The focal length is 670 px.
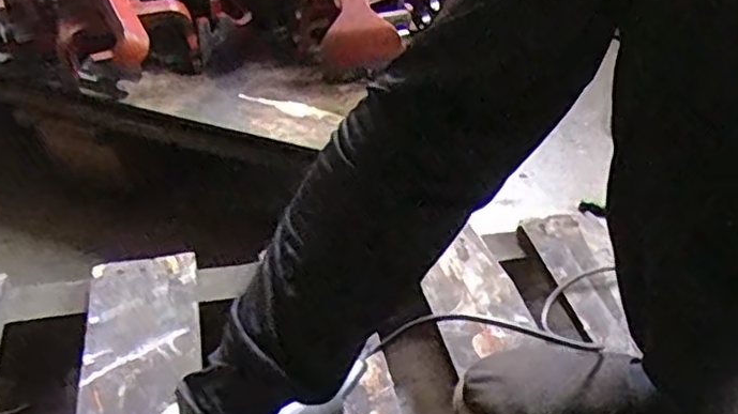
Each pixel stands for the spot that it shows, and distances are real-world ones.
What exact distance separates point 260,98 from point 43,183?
31.3 cm

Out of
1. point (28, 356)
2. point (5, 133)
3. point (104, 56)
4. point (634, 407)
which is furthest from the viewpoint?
point (5, 133)

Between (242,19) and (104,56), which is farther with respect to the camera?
(242,19)

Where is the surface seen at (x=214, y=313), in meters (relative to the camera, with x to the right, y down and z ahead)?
(-0.155, 0.109, 0.699)

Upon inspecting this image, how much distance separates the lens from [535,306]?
2.651 ft

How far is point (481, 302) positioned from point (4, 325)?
45.7cm

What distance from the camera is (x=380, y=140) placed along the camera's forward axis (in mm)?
374

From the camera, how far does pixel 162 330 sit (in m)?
0.646

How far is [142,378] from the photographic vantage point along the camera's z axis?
0.608 m

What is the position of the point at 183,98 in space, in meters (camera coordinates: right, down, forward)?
(-0.230, -0.135, 0.866)

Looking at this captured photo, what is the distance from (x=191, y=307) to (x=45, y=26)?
1.578 ft

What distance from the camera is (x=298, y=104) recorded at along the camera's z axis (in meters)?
0.872

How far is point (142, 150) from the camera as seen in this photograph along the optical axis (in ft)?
2.973

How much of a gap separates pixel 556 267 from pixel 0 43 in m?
0.767

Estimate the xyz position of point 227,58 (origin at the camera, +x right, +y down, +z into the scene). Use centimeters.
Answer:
(-19.1, -20.3, 94.1)

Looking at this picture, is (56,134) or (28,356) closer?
(28,356)

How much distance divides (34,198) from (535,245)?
0.654m

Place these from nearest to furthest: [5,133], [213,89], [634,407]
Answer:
[634,407]
[213,89]
[5,133]

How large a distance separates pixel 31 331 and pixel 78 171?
1.013 feet

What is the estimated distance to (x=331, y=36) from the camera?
863mm

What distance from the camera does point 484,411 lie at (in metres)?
0.564

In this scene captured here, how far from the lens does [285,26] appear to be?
1.002 m

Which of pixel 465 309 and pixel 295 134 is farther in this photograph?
pixel 295 134
